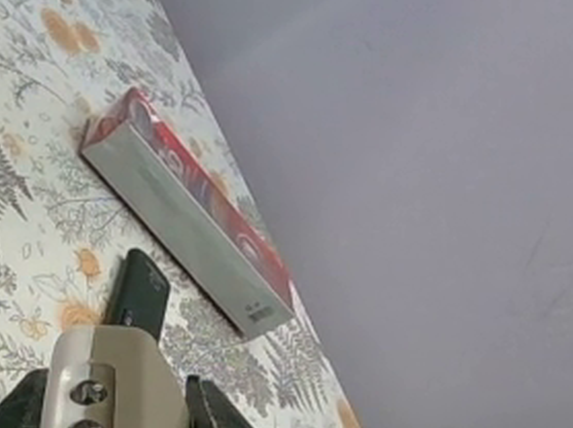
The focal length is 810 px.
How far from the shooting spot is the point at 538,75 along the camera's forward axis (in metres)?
0.768

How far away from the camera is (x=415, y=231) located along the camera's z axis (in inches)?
31.16

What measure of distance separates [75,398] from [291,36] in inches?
30.13

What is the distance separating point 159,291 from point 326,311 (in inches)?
13.55

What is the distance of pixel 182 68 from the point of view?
2.603 ft

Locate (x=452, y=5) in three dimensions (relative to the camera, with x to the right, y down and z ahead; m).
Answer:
(0.145, -0.187, 0.794)

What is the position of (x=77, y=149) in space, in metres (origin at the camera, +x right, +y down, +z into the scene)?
(-0.135, -0.043, 0.517)

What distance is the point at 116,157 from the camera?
1.689 feet

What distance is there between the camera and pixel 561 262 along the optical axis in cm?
75.2

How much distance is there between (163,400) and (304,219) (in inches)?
28.25

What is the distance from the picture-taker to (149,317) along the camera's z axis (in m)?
0.462

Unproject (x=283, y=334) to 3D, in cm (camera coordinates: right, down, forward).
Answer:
(-0.3, 10.1, 68.5)

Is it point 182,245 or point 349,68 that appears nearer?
point 182,245

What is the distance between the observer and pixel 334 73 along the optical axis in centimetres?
82.5

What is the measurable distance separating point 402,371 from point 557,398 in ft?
0.435

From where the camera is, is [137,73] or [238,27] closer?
[137,73]

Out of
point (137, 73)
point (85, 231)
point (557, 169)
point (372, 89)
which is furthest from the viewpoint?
point (372, 89)

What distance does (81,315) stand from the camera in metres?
0.426

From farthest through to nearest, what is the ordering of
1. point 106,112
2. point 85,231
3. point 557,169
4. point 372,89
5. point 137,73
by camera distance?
point 372,89 → point 557,169 → point 137,73 → point 106,112 → point 85,231

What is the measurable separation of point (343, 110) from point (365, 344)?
0.749 feet

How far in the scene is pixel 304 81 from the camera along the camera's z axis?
2.740 ft

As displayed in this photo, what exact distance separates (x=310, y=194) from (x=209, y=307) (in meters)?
0.273
